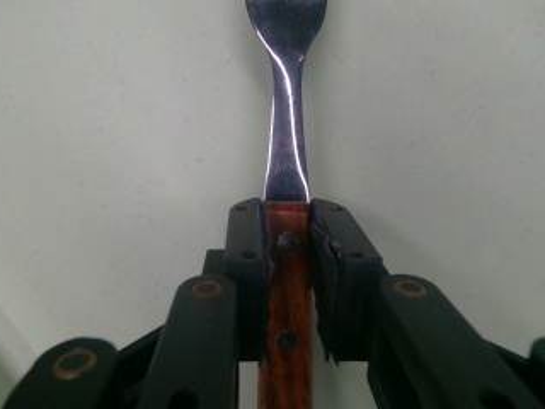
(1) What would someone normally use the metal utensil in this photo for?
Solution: It is normally used for eating or serving food.
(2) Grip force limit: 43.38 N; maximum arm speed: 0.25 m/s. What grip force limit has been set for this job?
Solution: 43.38 N
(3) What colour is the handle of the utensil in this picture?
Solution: The handle is reddish-brown.
(4) i need the depth for the point at (50, 89)
A rough figure will do.
Solution: approximately 13 centimeters
(5) Is the point at (145, 246) more distant from the camera than 30 centimeters? (Y/N)
Solution: N
(6) Find the depth of the fork at (285, 103). A rough figure will do.
Solution: approximately 9 centimeters
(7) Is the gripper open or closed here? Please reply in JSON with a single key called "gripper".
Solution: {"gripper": "closed"}
